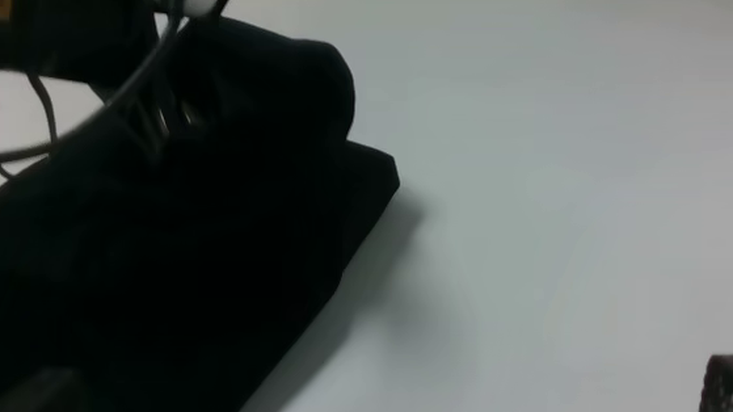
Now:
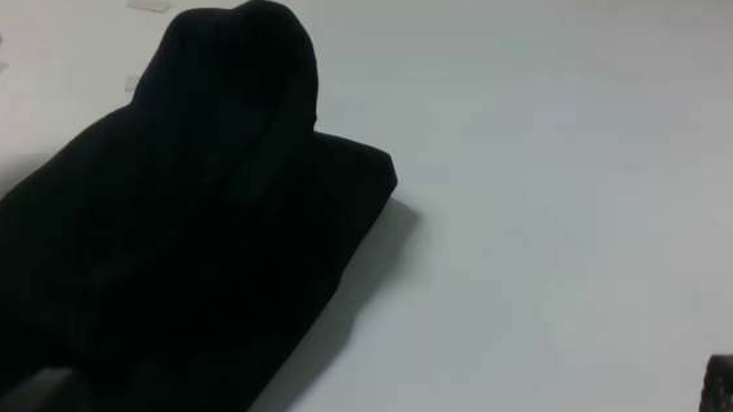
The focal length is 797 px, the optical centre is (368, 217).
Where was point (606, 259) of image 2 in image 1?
[606, 257]
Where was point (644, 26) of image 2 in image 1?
[644, 26]
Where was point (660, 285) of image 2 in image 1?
[660, 283]
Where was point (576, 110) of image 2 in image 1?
[576, 110]
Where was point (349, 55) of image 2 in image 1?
[349, 54]
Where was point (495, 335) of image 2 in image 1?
[494, 332]
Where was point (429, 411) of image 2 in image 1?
[428, 408]
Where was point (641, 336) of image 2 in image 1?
[641, 334]
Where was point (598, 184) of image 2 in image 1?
[598, 183]
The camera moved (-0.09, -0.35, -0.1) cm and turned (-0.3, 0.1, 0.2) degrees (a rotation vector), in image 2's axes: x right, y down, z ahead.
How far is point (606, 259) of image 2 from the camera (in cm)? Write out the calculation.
Match in image 1: (606, 257)
Lens distortion: small
Without the rotation = (606, 257) rotated by (0.3, -0.1, -0.2) degrees = (605, 252)
Disparity in y = 252 − 259 = -7 px, too small to triangulate
Estimated depth ≈ 43.4 cm
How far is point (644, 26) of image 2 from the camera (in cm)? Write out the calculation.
Match in image 1: (644, 26)
Lens distortion: small
Without the rotation = (644, 26) rotated by (0.3, -0.1, -0.2) degrees = (642, 21)
Disparity in y = 21 − 26 = -5 px, too small to triangulate
Estimated depth ≈ 59.3 cm
